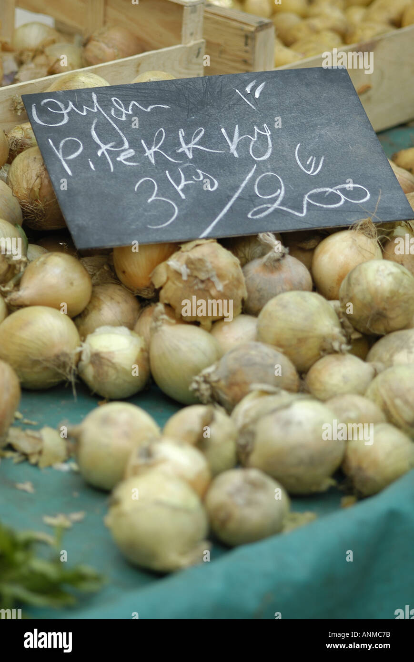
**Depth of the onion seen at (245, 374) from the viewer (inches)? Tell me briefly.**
The onion seen at (245, 374) has a depth from the camera of 31.8 in.

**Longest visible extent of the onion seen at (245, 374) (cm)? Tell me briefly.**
In real life, the onion seen at (245, 374) is about 8.0 cm long.

